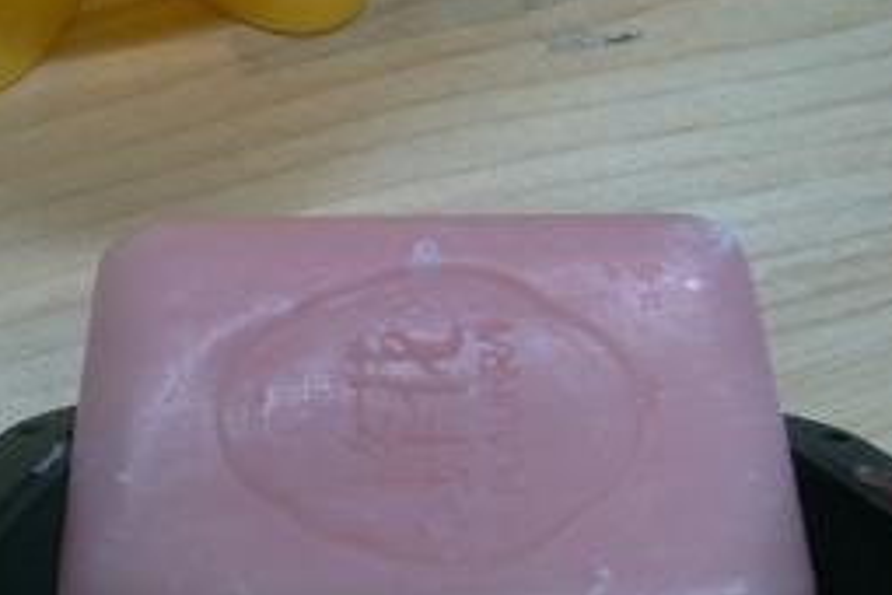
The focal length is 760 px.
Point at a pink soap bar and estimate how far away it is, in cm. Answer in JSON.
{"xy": [435, 446], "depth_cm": 7.4}
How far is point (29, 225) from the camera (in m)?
0.123
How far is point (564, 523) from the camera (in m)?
0.072
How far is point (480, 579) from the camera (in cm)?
7.0
